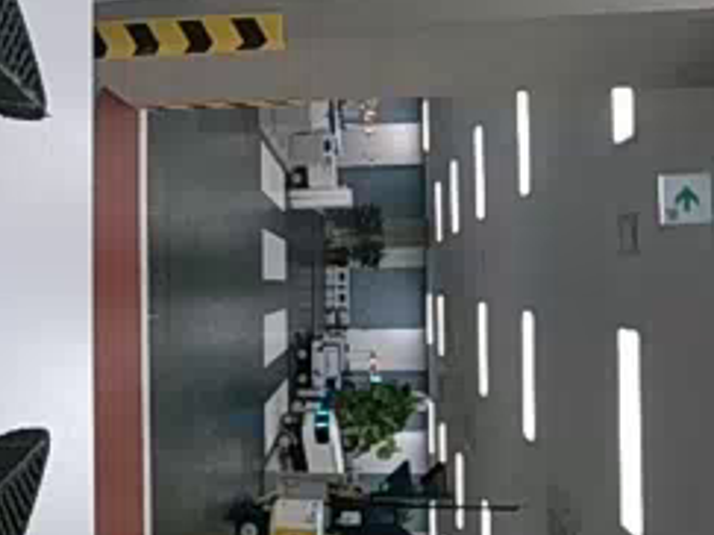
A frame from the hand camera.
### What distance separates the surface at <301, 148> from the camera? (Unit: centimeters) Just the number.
875.6

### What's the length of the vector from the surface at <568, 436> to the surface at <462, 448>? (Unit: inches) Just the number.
171.0

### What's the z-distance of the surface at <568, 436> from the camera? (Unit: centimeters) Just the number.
535.4

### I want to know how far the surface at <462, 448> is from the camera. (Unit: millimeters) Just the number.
9502

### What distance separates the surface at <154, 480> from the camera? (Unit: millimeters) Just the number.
3265

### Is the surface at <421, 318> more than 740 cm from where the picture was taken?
yes

